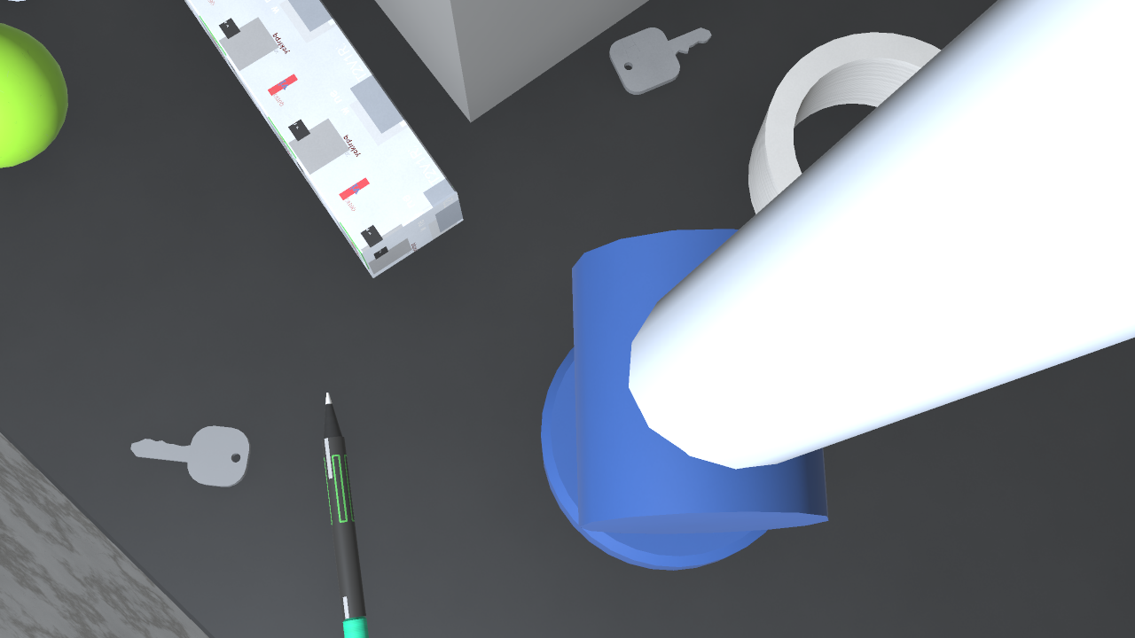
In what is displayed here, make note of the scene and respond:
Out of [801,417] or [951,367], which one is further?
[801,417]

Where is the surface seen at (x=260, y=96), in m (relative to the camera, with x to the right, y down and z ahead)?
(-0.132, -0.096, 0.544)

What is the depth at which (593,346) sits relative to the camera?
0.414 meters

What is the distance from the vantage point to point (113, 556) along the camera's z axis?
101.4cm

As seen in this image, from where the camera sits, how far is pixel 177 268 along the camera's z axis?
566mm

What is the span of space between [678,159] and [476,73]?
0.338 ft

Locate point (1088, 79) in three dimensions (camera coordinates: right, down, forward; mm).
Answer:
(72, -33, 175)

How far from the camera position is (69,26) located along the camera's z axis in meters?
0.594

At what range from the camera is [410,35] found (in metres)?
0.579

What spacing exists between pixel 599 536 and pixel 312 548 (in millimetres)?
125

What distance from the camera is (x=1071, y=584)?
0.535 meters

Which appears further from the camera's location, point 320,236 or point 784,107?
point 320,236

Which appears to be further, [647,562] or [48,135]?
[48,135]

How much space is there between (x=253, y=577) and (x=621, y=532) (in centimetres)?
17.8

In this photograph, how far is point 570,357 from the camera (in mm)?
524

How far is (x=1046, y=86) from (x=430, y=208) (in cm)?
37.3

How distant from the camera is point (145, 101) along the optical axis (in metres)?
0.585
